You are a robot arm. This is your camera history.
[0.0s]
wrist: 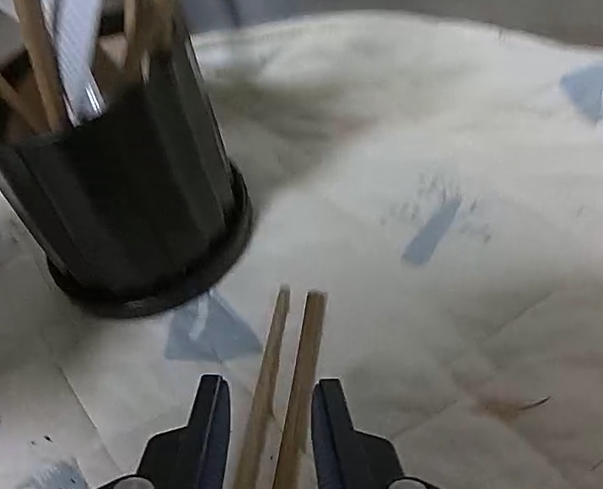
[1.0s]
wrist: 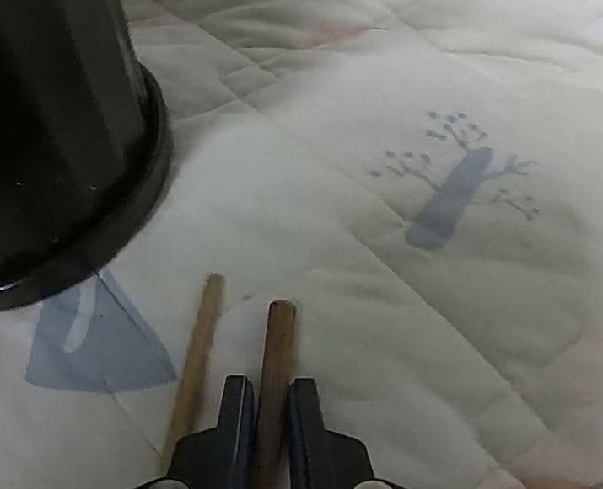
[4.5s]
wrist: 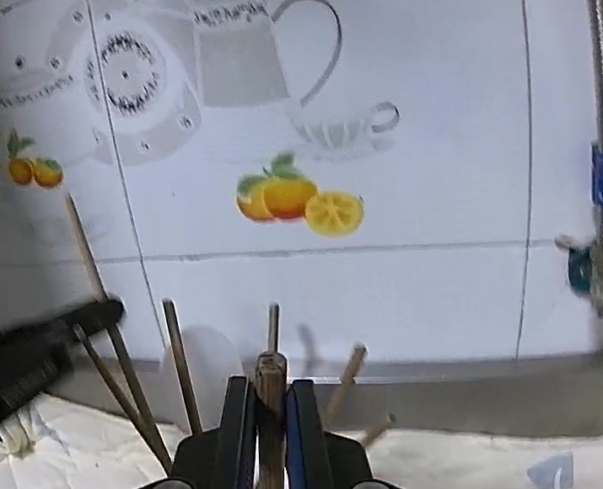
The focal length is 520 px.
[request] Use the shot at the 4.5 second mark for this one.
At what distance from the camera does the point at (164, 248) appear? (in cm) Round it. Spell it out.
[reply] Forty-four centimetres.
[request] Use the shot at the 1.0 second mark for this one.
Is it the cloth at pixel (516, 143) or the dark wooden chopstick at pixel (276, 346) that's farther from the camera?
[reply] The cloth.
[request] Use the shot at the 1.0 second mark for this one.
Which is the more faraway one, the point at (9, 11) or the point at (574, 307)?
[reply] The point at (574, 307).
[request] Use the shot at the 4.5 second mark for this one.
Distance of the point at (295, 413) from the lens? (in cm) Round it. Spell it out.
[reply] Eleven centimetres.
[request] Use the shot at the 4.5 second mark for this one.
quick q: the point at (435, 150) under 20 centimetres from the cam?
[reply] No.
